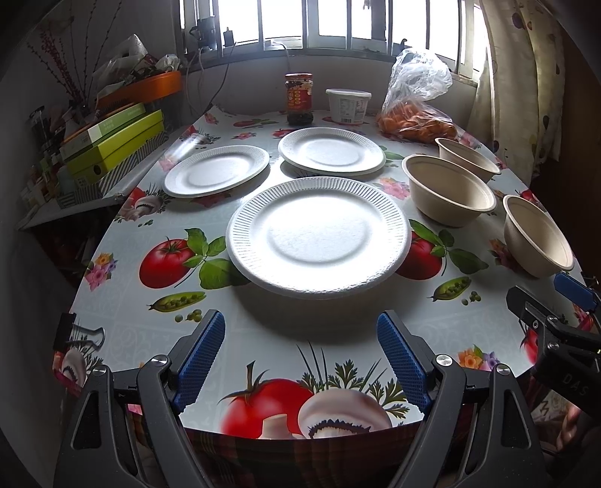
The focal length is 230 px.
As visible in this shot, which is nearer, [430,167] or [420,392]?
[420,392]

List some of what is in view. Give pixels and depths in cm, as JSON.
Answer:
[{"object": "sauce jar", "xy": [298, 98], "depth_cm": 46.1}, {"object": "white tub", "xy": [349, 104], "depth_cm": 47.7}]

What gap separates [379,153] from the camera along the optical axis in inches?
13.72

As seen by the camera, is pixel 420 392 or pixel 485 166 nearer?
pixel 420 392

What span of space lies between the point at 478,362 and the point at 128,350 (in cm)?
28.7

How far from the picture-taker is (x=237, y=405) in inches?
4.77

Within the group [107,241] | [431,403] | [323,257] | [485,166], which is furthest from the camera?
[485,166]

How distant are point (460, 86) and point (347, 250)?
890 mm

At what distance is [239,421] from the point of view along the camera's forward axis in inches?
4.44

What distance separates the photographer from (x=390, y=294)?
177 millimetres

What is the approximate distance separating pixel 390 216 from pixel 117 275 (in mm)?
304

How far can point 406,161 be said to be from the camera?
9.82 inches

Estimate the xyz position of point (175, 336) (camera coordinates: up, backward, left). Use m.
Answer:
(-0.067, -0.157, 0.099)

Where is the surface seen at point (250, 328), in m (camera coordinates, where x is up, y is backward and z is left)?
(-0.057, -0.163, 0.036)

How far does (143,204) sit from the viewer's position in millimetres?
291

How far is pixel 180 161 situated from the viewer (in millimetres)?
359

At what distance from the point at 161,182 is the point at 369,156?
357 mm

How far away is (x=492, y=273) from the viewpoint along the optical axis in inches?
7.20
